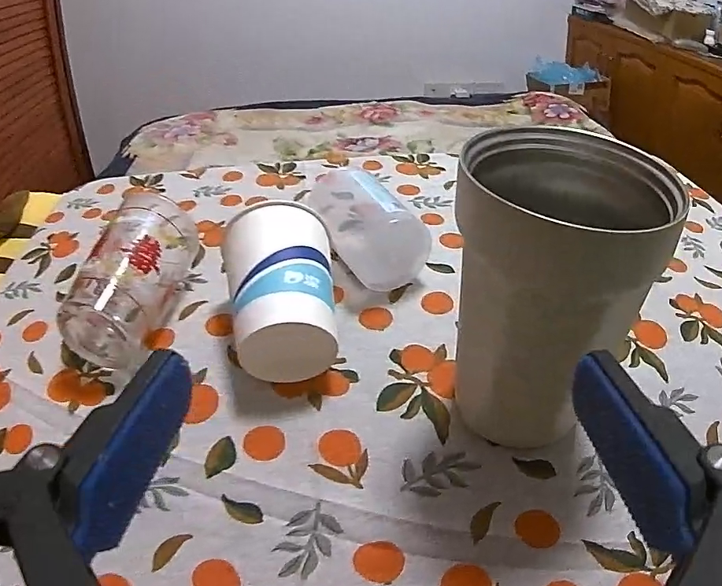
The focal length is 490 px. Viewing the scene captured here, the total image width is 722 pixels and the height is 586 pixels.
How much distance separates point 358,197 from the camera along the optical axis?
12.18 inches

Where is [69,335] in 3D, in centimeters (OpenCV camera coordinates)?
(-16.6, 3.0, 24.1)

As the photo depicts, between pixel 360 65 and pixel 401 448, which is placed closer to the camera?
pixel 401 448

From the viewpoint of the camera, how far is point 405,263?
0.309m

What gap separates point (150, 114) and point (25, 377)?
2.176 meters

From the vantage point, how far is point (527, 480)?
0.207 meters

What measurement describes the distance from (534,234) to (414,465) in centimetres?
13.1

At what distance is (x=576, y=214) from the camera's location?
195mm

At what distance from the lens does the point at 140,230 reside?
10.76 inches

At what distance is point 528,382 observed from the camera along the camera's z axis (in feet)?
0.606

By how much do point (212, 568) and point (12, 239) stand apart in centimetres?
56.1

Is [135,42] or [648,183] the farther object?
[135,42]

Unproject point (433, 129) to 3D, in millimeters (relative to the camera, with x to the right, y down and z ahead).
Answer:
(200, -450, 1272)

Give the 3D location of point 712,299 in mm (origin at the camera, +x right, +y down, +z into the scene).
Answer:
(262, 15, 294)

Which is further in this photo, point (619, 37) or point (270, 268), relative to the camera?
point (619, 37)

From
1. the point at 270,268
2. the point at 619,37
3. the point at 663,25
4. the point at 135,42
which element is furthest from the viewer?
the point at 135,42

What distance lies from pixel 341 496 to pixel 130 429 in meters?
0.144

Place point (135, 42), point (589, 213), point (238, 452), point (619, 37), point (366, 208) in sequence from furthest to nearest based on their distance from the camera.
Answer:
point (135, 42)
point (619, 37)
point (366, 208)
point (238, 452)
point (589, 213)

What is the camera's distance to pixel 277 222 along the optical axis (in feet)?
0.874

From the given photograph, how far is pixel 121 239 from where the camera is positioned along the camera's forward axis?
0.265m

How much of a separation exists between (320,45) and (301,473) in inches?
84.30

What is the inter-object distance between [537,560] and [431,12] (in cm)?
226.9

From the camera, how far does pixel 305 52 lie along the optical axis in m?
1.993
